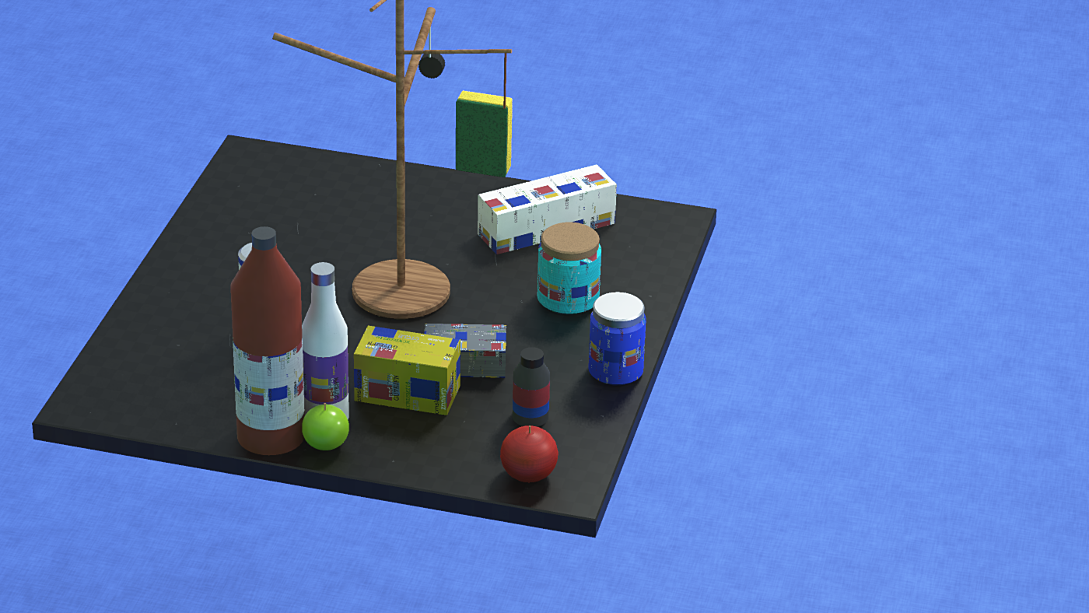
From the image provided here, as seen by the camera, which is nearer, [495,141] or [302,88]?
[495,141]

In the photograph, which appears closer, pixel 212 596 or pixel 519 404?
pixel 519 404

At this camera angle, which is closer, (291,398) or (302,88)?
(291,398)

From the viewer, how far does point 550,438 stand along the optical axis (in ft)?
12.143

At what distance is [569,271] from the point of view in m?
3.992

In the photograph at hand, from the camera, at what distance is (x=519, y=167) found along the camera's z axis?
19.425ft

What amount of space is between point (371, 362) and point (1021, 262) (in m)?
2.189

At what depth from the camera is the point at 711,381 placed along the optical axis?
17.434ft

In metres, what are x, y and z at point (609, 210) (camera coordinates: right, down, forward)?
(0.094, -0.139, 4.218)

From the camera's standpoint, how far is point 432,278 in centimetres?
408.0

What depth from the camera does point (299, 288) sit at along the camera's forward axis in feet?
11.997

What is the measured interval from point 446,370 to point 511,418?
112mm

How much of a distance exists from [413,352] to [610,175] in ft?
6.990

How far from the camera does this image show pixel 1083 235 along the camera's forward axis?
5.757 m

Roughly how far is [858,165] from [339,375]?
7.887 feet

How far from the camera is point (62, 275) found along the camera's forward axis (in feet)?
18.218

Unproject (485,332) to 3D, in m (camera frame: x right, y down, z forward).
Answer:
(-0.079, 0.035, 3.919)
